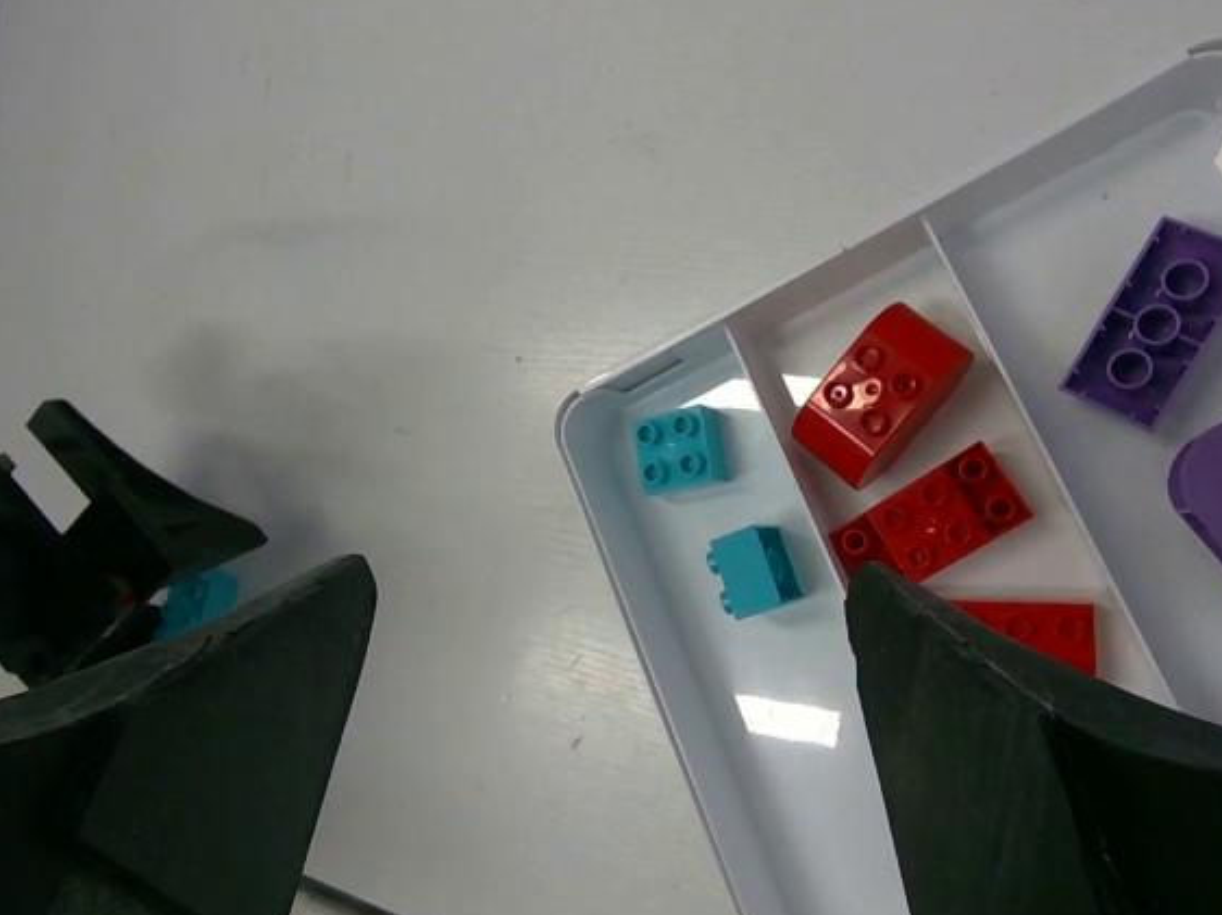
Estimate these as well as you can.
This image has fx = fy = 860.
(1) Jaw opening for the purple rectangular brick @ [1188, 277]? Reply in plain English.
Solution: Probably around 1.2 inches.
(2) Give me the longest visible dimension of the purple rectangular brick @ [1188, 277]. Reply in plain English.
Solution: About 2.4 inches.
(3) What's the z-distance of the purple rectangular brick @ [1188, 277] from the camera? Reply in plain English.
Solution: Its depth is about 10.7 inches.
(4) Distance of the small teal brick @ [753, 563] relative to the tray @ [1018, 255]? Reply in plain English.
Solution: About 5.8 inches, straight-line.
